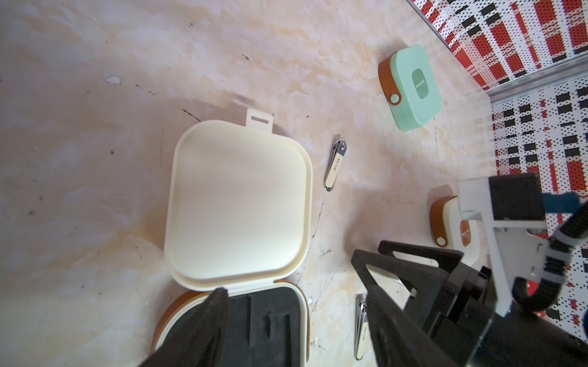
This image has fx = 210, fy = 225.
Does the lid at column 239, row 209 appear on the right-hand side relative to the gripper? no
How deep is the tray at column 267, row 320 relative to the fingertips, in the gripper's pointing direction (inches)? 1.3 in
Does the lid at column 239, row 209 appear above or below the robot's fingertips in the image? above
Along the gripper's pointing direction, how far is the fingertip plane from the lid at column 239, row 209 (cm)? 6.2 cm
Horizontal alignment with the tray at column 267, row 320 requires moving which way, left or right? left
